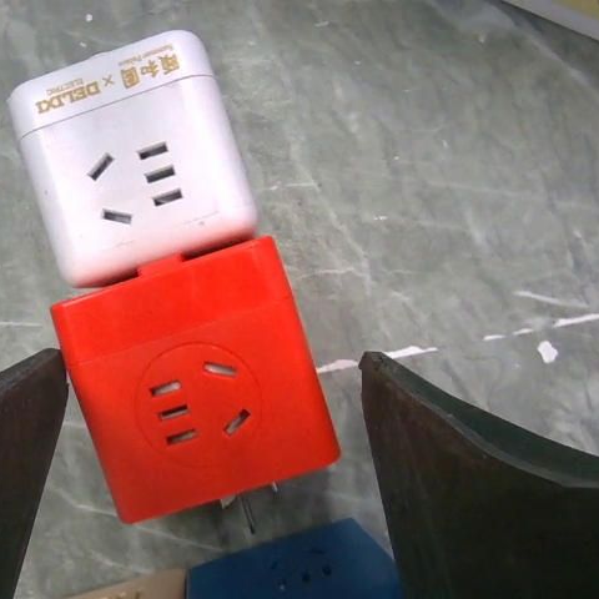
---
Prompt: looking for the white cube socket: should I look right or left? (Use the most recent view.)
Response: left

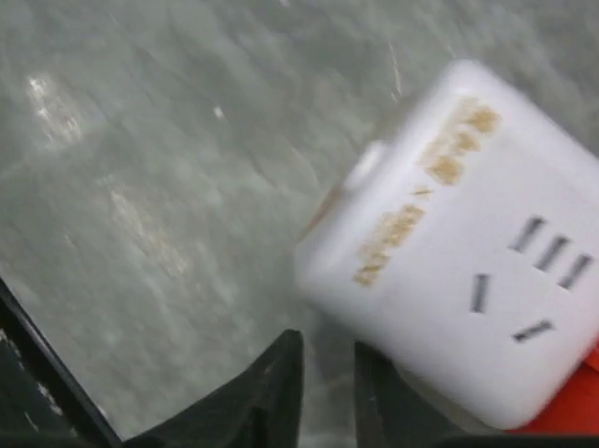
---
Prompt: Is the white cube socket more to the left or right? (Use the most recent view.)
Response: right

